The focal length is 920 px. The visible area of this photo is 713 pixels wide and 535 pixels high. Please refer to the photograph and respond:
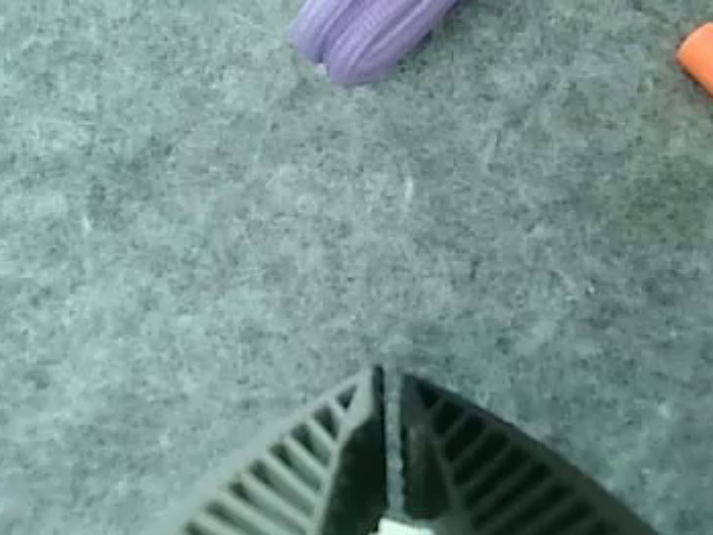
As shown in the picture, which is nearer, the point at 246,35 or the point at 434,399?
the point at 434,399

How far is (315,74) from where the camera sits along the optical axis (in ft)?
0.554

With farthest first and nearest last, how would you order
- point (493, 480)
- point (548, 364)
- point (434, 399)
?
point (548, 364)
point (434, 399)
point (493, 480)

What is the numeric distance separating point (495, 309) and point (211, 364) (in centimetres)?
4.8

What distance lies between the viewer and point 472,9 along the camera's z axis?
6.75 inches

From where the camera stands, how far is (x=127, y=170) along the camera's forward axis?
16.5 centimetres

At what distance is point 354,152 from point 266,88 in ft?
0.065

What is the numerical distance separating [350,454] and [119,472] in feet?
0.187

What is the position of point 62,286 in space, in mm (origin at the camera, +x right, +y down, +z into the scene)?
(-48, 3, 160)

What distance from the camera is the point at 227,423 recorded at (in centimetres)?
15.4

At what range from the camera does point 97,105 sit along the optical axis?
0.549 ft

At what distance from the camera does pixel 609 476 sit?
151 millimetres

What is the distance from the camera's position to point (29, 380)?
6.16 inches

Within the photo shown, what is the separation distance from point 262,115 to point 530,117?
0.048 metres

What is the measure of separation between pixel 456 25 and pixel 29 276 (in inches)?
3.41

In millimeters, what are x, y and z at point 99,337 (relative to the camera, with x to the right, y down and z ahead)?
(-42, 11, 158)

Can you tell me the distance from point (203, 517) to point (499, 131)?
0.304 ft

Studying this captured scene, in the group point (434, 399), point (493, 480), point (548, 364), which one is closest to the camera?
point (493, 480)

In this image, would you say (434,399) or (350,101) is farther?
(350,101)

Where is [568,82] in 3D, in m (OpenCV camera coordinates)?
(0.039, -0.034, 0.168)

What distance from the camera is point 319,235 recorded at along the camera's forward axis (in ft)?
0.530

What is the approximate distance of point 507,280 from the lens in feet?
0.522

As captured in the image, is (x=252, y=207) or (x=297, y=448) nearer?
(x=297, y=448)
